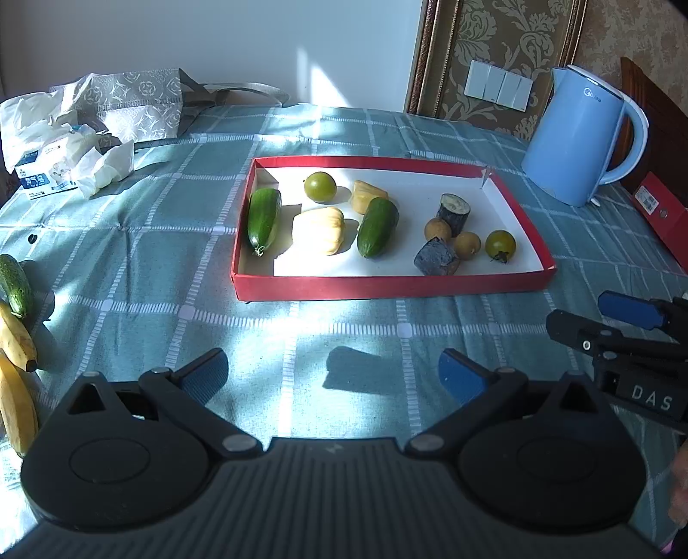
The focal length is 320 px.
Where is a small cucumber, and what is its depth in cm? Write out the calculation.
Location: (381, 218)
Edges: (361, 222), (391, 234)
Size in the image = sqrt((391 - 361)**2 + (234 - 222)**2) = 32 px
True size ~ 3.0 cm
Depth = focal length * true size / size in the image = 320 * 3.0 / 32 = 30.0 cm
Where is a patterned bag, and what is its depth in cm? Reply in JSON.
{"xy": [154, 103], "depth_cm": 40.9}
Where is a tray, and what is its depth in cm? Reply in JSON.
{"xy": [383, 278], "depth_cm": 24.9}
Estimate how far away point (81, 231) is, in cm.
29.7
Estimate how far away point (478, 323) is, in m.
0.27
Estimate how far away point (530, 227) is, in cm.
31.8
